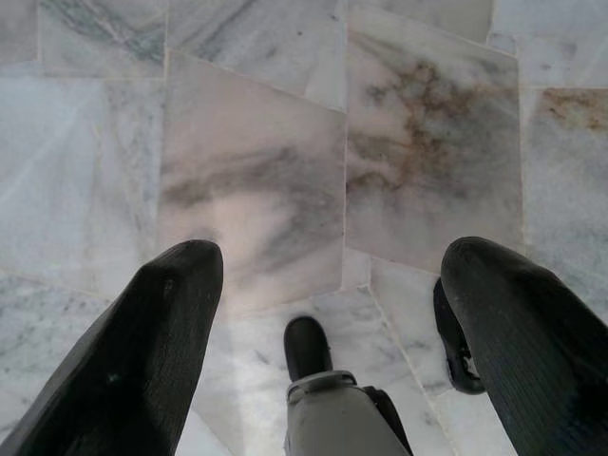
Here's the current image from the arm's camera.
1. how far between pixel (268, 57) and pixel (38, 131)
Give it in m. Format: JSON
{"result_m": 0.419}
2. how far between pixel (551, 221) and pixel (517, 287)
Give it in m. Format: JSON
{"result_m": 0.734}
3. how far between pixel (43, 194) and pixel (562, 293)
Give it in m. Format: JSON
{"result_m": 0.773}
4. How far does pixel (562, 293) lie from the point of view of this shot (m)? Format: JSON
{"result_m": 0.071}
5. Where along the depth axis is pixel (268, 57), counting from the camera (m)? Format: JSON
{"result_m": 0.683}
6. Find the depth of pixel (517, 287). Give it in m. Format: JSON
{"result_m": 0.074}
